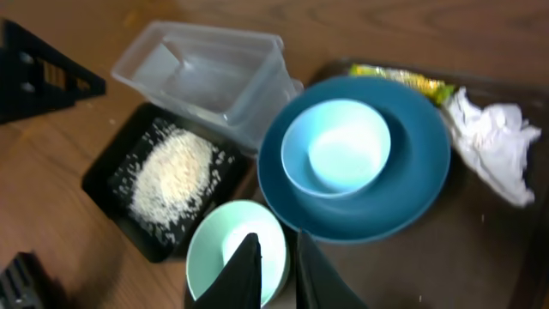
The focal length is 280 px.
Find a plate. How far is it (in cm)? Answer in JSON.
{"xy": [361, 218], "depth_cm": 29.2}
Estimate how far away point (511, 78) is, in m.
0.314
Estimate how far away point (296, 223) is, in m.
0.289
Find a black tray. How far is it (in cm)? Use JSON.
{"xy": [126, 148], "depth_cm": 52.0}
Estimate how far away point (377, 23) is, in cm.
43.5
